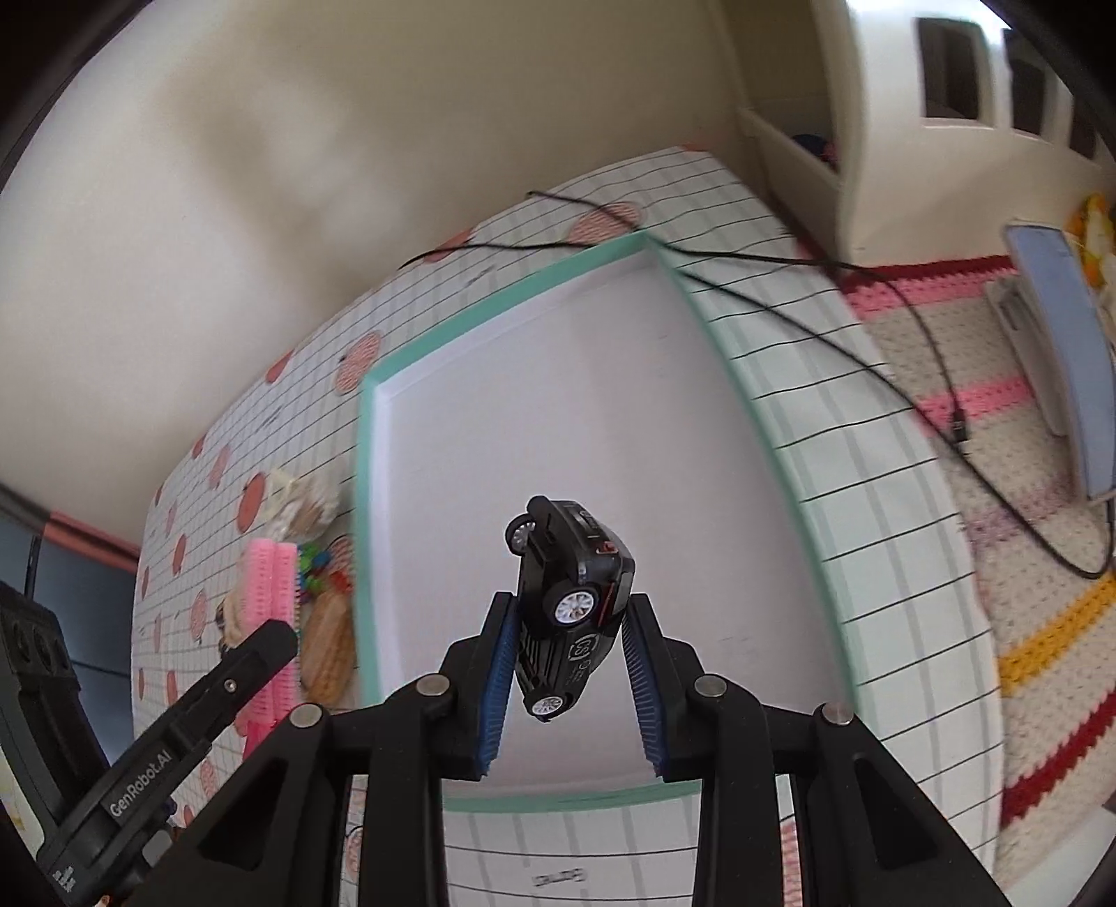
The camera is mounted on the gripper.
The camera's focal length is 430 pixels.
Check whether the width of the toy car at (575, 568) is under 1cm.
No.
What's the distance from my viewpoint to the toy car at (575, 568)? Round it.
About 10cm.
